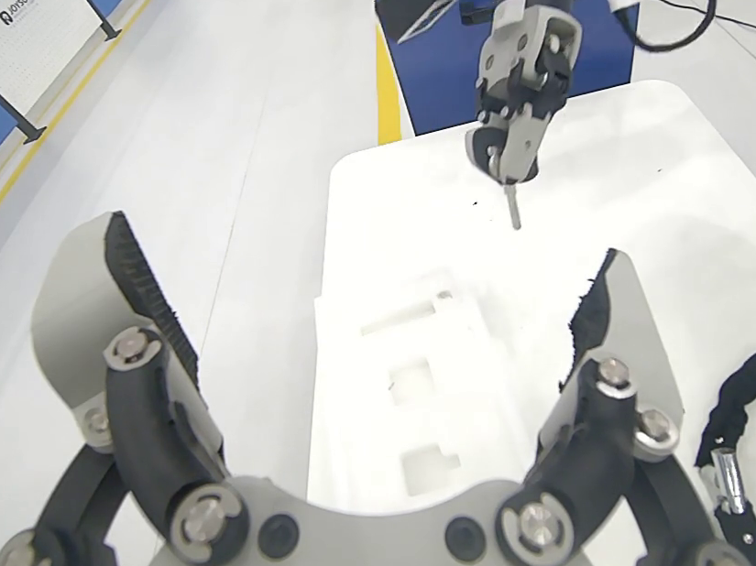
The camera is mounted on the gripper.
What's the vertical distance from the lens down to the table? It's 49.5 cm up.
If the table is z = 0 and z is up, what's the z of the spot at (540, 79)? It's 31.9 cm up.
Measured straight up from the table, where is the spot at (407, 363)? It's 2.5 cm up.
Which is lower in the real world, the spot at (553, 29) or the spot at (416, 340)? It's the spot at (416, 340).
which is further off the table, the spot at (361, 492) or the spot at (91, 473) It's the spot at (91, 473).
